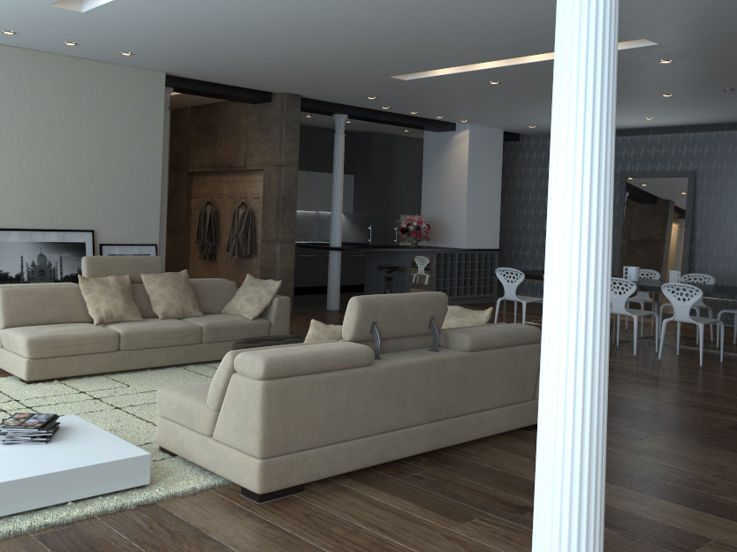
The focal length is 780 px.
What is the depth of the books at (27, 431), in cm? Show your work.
Edge pixels: (0, 433), (59, 424)
True size ~ 31.6 cm
Size in the image = sqrt((59 - 0)**2 + (433 - 424)**2) = 60 px
Distance = focal length * true size / size in the image = 780 * 31.6 / 60 = 410.8 cm
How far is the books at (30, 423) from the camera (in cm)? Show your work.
Edge pixels: (1, 421), (55, 421)
True size ~ 28.2 cm
Size in the image = 55 - 1 = 54 px
Distance = focal length * true size / size in the image = 780 * 28.2 / 54 = 407.3 cm
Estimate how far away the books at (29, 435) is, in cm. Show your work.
Edge pixels: (2, 438), (58, 428)
True size ~ 29.7 cm
Size in the image = sqrt((58 - 2)**2 + (438 - 428)**2) = 57 px
Distance = focal length * true size / size in the image = 780 * 29.7 / 57 = 406.4 cm
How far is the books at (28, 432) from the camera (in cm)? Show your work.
Edge pixels: (4, 436), (58, 427)
True size ~ 28.5 cm
Size in the image = sqrt((58 - 4)**2 + (436 - 427)**2) = 55 px
Distance = focal length * true size / size in the image = 780 * 28.5 / 55 = 404.2 cm
